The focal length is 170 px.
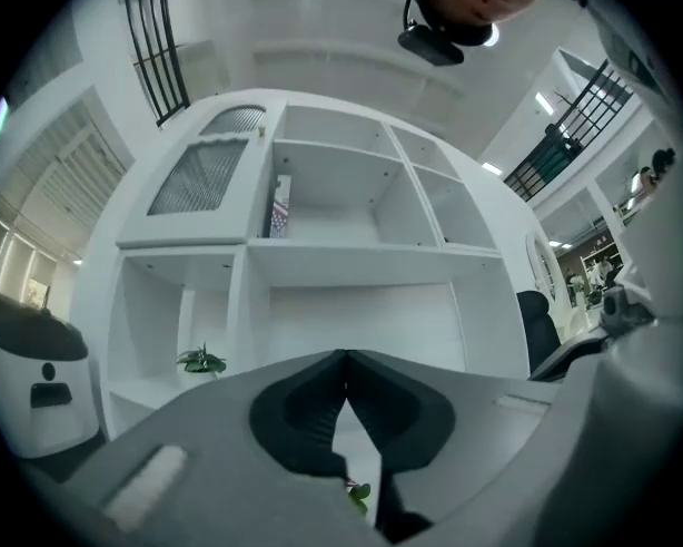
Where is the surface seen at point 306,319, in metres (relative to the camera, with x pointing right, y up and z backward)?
(-0.108, -0.141, -0.503)

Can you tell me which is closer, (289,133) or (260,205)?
(260,205)

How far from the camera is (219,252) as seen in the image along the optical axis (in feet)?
0.768

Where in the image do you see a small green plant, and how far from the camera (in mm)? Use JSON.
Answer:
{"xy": [203, 362], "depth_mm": 214}

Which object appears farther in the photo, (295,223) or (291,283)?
(295,223)

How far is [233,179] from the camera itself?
10.64 inches

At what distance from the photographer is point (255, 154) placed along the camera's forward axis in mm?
309

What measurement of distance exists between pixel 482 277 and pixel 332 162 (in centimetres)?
64.2

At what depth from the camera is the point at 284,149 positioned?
1.266 ft

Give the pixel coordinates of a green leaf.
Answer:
[359, 495]

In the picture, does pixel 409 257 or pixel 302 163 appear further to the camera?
pixel 302 163

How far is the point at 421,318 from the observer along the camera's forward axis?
57.4 centimetres

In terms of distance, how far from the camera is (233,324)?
0.204m

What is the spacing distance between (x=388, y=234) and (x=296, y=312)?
1.334ft

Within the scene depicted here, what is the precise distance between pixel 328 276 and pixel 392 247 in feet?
0.611

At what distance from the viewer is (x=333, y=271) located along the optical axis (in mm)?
396

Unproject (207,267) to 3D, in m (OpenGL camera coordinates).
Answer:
(-0.260, 0.010, -0.275)

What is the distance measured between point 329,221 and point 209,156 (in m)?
0.425

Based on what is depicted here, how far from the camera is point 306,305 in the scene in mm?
519
